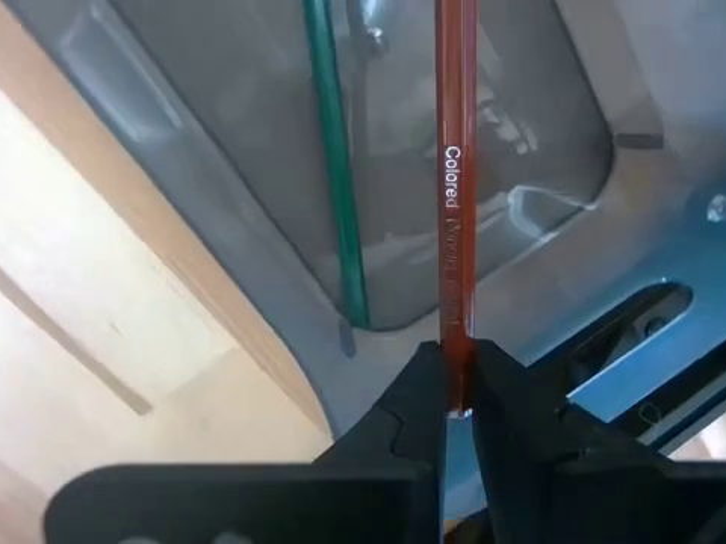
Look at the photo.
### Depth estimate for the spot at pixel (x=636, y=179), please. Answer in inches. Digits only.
6.8

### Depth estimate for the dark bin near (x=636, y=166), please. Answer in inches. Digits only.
6.8

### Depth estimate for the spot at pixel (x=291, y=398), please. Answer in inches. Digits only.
7.3

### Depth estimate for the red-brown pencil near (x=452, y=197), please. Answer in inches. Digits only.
3.6

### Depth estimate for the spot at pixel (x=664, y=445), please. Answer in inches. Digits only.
7.9

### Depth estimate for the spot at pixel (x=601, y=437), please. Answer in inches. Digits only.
2.4

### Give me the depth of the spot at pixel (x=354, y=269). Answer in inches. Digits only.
6.7

